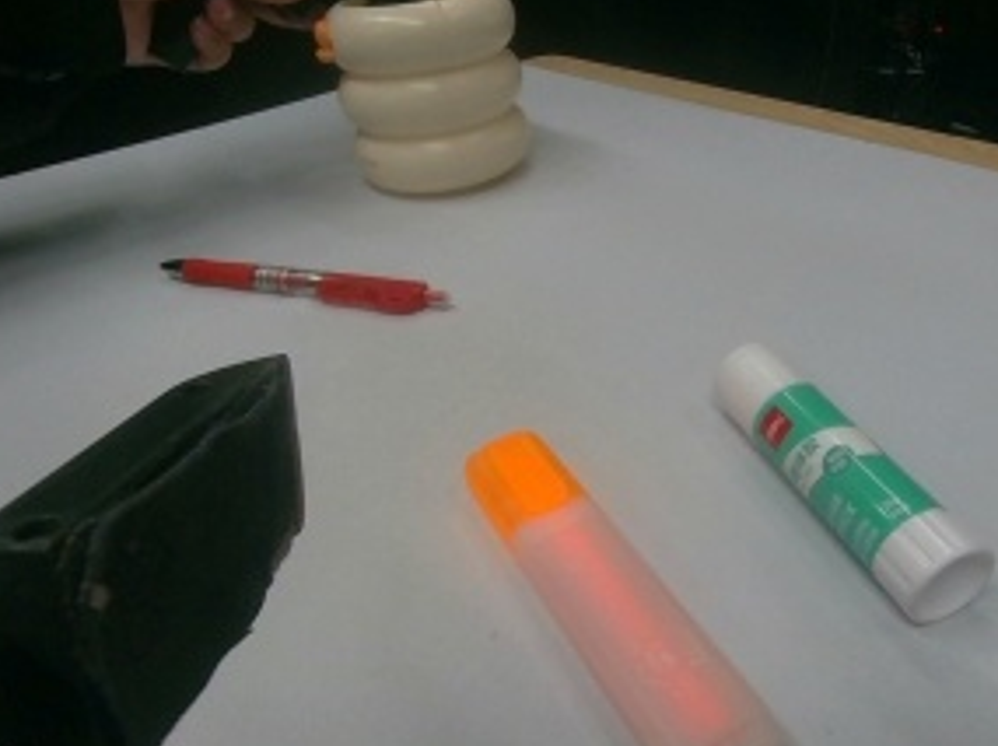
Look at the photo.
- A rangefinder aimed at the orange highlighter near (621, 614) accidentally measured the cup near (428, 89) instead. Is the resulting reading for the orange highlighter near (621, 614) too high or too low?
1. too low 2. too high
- 2. too high
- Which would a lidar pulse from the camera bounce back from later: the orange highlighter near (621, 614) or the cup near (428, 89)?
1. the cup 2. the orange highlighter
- 1. the cup
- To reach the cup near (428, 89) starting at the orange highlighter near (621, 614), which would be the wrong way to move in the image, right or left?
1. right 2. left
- 1. right
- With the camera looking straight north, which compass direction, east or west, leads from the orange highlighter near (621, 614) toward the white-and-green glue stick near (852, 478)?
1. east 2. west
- 1. east
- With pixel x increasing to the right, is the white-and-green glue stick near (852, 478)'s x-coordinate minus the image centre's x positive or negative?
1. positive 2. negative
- 1. positive
